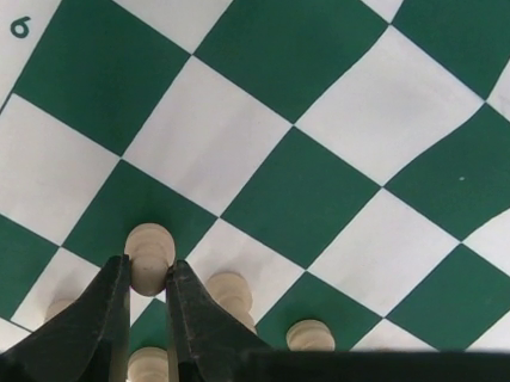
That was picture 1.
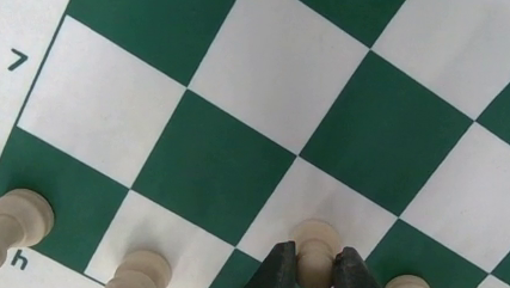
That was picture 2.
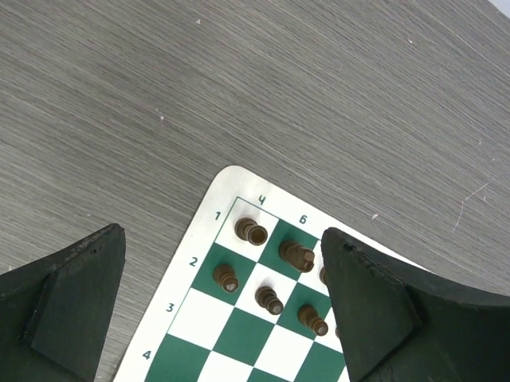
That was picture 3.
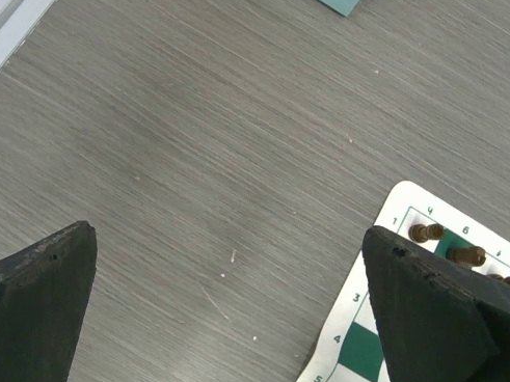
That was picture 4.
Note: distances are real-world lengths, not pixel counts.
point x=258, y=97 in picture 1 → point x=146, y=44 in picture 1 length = 3.6 cm
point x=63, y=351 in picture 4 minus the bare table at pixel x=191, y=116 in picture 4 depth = -25.7 cm
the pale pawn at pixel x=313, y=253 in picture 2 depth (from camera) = 13.7 cm
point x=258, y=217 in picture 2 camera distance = 16.2 cm
